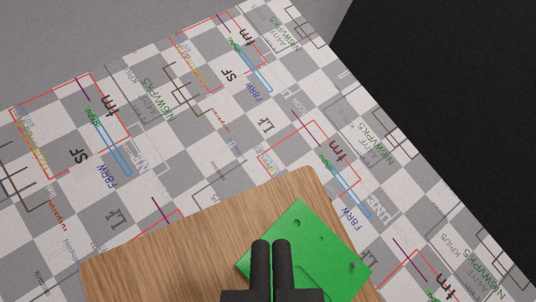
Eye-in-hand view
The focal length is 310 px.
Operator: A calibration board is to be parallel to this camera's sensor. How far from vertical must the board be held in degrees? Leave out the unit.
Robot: 69
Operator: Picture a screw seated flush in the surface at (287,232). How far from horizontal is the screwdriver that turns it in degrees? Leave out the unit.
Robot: 90
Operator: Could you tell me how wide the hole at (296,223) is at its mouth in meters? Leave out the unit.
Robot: 0.009
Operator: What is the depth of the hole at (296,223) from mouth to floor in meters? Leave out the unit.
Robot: 0.006
